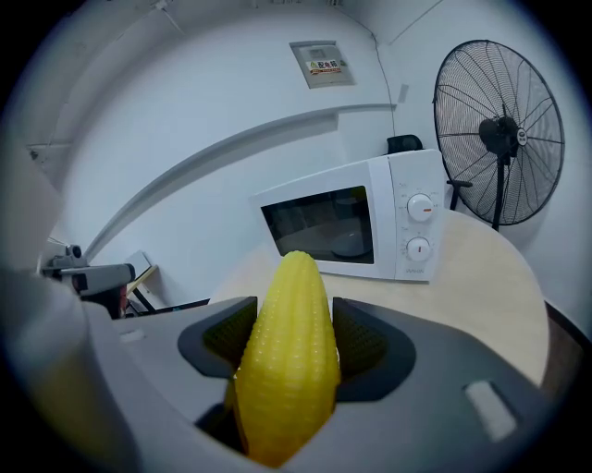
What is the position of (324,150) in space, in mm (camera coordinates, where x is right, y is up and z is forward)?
(253, 738, 1133)

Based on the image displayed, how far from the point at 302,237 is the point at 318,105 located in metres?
1.145

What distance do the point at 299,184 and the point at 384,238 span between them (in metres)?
0.193

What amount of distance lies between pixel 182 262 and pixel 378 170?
1881mm

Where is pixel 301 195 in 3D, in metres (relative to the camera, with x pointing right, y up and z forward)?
(0.011, 0.079, 0.290)

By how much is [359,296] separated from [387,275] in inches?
2.91

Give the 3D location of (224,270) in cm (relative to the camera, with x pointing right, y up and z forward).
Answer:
(-78.5, -41.5, 141.4)

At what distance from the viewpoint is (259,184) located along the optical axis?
1.175m

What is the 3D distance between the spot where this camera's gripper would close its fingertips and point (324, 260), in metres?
0.254

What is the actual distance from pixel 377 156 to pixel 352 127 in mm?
351

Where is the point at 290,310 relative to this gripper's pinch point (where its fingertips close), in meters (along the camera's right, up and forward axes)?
(0.004, 0.006, -0.030)

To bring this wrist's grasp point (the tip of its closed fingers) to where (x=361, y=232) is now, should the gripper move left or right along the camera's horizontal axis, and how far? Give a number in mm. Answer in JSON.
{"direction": "right", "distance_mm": 136}

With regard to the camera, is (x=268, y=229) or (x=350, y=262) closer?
(x=350, y=262)

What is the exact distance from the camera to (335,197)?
25.3cm

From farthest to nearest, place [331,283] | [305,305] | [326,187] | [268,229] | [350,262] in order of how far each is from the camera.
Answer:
[268,229] > [331,283] > [350,262] > [326,187] > [305,305]

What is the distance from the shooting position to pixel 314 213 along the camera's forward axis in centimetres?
30.0

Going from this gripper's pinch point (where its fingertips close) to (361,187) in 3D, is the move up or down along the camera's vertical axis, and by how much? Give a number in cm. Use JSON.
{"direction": "up", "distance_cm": 12.9}

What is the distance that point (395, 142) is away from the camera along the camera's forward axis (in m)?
0.945

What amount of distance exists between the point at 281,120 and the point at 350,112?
60.6 centimetres

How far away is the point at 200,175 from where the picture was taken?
1.081 m

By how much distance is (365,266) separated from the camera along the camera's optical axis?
28.3cm

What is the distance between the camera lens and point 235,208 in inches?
47.92

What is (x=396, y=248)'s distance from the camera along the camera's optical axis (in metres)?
0.220

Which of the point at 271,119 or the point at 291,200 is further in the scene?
the point at 271,119

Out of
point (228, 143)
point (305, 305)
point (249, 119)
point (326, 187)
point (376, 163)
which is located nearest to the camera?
point (305, 305)

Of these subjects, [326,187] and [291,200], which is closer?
[326,187]

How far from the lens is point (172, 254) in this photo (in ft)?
4.223
